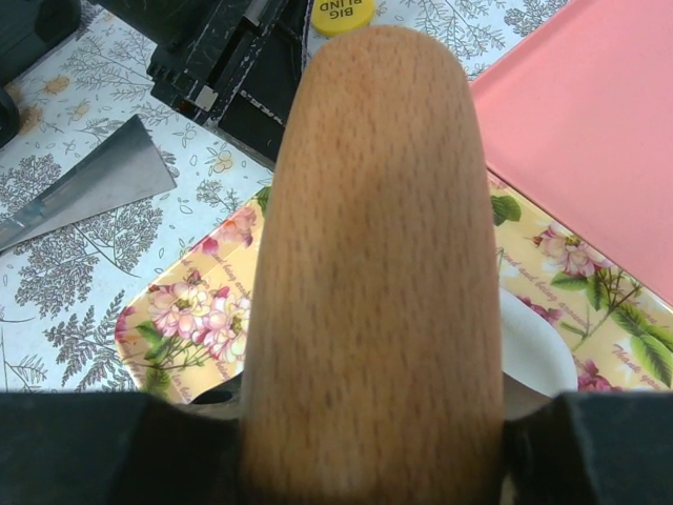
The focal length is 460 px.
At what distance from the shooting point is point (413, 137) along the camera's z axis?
6.1 cm

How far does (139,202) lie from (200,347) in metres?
0.120

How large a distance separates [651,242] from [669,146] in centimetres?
6.2

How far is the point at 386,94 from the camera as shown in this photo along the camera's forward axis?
63 millimetres

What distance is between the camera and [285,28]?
0.224 m

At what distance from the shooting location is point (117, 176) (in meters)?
0.331

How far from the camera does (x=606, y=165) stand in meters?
0.243

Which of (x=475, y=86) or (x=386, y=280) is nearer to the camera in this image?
(x=386, y=280)

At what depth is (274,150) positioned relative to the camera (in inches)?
9.83

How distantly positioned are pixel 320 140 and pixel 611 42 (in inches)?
11.89

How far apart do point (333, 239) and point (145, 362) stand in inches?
9.18

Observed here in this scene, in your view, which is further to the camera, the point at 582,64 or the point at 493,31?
the point at 493,31

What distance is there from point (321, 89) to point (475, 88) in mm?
242

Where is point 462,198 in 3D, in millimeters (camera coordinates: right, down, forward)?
(17, -7, 60)

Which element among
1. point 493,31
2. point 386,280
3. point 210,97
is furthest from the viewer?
point 493,31

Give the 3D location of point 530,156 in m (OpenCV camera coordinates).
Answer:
(0.114, -0.056, 0.257)

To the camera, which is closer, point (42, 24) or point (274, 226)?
point (274, 226)

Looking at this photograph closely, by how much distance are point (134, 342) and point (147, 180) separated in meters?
0.118

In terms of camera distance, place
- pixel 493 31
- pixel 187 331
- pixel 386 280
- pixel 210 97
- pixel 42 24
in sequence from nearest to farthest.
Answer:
1. pixel 386 280
2. pixel 210 97
3. pixel 187 331
4. pixel 493 31
5. pixel 42 24

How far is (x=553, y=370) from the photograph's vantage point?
18.1 centimetres

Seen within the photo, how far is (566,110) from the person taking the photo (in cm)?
26.3

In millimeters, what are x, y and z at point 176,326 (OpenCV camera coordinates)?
(-91, 43, 268)

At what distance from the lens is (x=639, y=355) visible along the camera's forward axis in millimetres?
199
